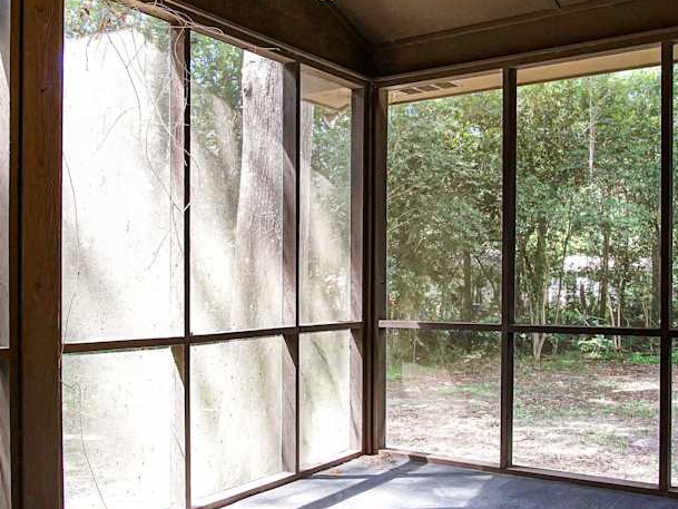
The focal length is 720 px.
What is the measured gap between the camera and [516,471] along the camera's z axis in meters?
4.61

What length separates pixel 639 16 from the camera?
4272 millimetres

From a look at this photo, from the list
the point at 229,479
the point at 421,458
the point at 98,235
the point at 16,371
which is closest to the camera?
the point at 16,371

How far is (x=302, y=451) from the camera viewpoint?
15.1ft

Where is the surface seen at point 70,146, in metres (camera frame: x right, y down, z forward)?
(-1.22, -0.49, 3.29)

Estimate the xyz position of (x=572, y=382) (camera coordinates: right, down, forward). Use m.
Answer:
(1.68, 0.92, 5.20)

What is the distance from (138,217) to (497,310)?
2.62 meters

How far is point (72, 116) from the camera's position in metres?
3.32

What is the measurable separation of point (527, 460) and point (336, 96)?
280 cm

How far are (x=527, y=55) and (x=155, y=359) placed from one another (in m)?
2.92

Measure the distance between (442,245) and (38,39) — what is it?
3283mm

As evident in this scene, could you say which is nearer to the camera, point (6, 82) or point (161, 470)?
point (6, 82)

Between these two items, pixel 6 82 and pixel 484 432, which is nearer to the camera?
pixel 6 82

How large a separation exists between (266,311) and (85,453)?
58.0 inches

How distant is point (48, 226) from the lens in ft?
9.93

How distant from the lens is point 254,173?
4469 millimetres

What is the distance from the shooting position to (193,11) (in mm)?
3730

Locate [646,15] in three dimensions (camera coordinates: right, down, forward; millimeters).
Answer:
(1780, -1385, 4253)

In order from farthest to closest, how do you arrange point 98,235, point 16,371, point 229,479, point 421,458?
point 421,458, point 229,479, point 98,235, point 16,371

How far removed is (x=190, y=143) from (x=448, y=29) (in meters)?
2.05

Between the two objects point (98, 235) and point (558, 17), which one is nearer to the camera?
point (98, 235)

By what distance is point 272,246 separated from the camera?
14.7 feet

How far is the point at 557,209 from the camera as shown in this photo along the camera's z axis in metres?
5.47
